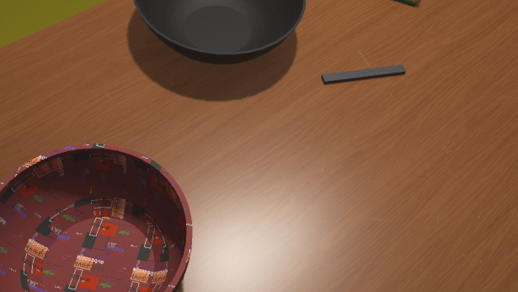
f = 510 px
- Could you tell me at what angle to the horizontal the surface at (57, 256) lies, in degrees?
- 0 degrees
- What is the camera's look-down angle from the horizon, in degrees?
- 56 degrees
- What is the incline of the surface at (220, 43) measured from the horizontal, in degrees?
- 0 degrees
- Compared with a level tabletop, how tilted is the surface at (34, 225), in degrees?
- 56 degrees
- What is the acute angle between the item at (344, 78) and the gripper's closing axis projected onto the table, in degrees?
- 14 degrees
